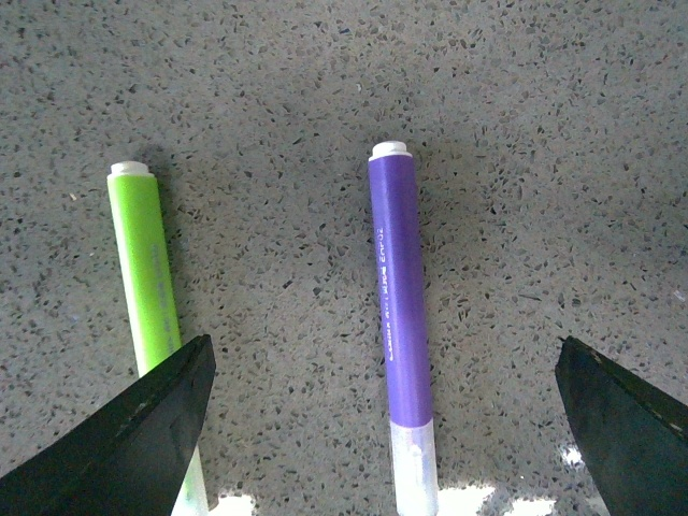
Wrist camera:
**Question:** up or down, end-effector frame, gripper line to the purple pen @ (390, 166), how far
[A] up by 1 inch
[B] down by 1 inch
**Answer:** A

